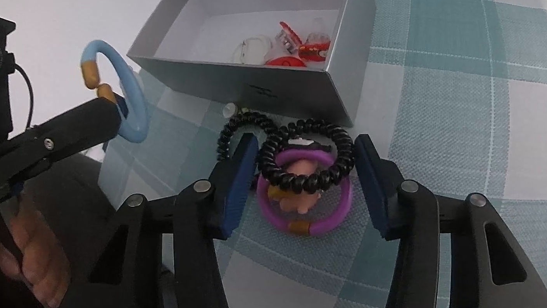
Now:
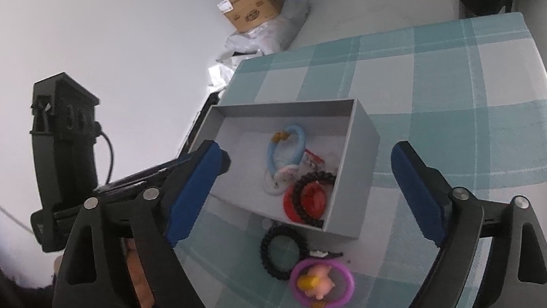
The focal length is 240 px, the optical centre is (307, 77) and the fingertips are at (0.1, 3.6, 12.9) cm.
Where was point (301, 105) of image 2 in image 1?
out of view
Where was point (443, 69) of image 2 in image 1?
out of view
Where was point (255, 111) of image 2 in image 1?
out of view
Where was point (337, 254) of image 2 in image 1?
[326, 147]
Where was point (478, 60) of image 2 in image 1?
out of view
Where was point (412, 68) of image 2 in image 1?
out of view
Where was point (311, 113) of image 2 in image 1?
out of view
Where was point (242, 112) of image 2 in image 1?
out of view
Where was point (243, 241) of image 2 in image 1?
[196, 138]
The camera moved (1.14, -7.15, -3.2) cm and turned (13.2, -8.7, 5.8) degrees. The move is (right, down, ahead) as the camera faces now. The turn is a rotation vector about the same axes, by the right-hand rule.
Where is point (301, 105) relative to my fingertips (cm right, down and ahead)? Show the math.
In image 1: out of view, so can't triangulate
Estimated depth ≈ 20.2 cm
Right of the camera = (x − centre x) × depth / focal length = (301 − 307) × 20.2 / 240 = -0.5 cm
Down from the camera = (y − centre y) × depth / focal length = (105 − 77) × 20.2 / 240 = 2.4 cm
From the fingertips = (right, down, depth) − fingertips = (-0.5, 2.4, 20.2) − (0.1, 3.6, 12.9) = (-0.6, -1.2, 7.3) cm
Is that point where the fingertips would close? no
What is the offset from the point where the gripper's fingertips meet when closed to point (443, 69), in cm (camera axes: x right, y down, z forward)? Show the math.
In image 1: out of view, so can't triangulate
Estimated depth ≈ 21.2 cm
Right of the camera ≈ 13.6 cm
Down from the camera ≈ -0.8 cm
From the fingertips = (right, down, depth) − fingertips = (13.6, -0.8, 21.2) − (0.1, 3.6, 12.9) = (13.5, -4.4, 8.3) cm
Is that point where the fingertips would close? no
